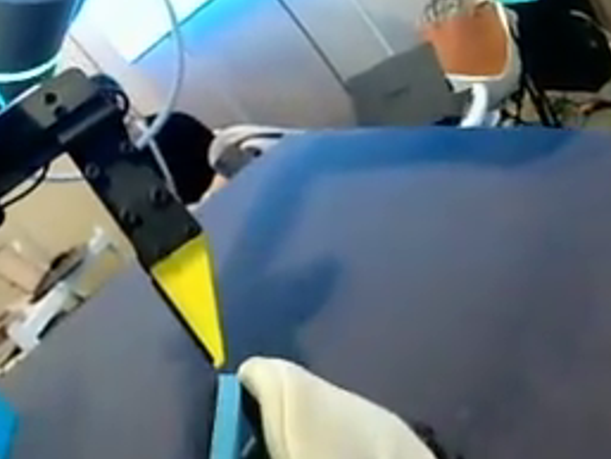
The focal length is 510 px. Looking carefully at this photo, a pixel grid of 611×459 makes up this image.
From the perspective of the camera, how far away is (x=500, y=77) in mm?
1577

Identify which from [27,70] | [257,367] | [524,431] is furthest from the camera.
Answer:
[27,70]

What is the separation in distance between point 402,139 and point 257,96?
1634 mm

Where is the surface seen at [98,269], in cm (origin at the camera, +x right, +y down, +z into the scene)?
(-84.7, 15.6, 194.4)

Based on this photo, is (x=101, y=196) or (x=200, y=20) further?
(x=200, y=20)

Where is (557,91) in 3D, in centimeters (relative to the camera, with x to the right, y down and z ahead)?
(126.0, -70.1, 220.0)

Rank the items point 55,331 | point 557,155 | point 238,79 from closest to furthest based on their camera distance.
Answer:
point 557,155 → point 55,331 → point 238,79

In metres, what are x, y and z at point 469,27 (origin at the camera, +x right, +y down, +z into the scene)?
(0.597, -0.710, 1.606)

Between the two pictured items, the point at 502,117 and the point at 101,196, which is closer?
the point at 101,196

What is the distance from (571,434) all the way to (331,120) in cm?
211.5

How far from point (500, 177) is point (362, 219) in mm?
141

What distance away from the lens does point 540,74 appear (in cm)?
215.1

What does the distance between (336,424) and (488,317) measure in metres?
0.180

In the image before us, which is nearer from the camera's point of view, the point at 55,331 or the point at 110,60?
the point at 55,331

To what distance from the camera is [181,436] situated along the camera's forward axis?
0.337 meters

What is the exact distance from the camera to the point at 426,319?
30.1cm

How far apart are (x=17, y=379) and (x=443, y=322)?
2.521ft

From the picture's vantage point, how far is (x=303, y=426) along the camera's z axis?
114mm

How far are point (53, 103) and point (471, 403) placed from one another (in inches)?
8.70

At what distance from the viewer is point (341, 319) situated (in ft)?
1.165

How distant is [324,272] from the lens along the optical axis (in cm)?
43.1

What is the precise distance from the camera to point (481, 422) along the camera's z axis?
0.213 m

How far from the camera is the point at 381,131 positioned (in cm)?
66.7
